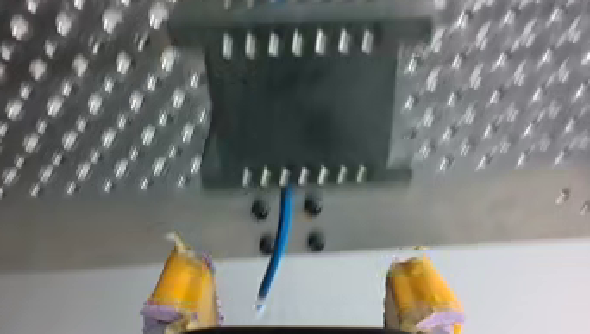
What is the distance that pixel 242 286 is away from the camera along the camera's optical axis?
13.22 inches

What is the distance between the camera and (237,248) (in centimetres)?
31.3

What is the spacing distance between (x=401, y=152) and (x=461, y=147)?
31 mm

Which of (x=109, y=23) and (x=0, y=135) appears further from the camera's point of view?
(x=0, y=135)

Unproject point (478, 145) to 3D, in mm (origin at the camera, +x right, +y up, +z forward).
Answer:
(94, 11, 267)

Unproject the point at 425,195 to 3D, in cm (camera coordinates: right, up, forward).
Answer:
(7.2, -1.6, 28.7)

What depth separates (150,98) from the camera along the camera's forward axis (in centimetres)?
24.9

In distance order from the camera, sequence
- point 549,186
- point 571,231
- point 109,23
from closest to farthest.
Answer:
point 109,23 < point 549,186 < point 571,231

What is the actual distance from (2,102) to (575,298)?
36.4cm

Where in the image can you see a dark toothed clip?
(306, 111)

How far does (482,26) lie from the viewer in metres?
0.229

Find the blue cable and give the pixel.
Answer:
[276,240]

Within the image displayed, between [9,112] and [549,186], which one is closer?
[9,112]

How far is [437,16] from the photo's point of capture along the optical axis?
0.226 meters

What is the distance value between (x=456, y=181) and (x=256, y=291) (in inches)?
5.81

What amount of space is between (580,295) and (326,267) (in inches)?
6.89

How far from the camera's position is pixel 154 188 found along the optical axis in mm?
282

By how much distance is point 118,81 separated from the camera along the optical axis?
9.58 inches

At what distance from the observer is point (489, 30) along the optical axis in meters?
0.230
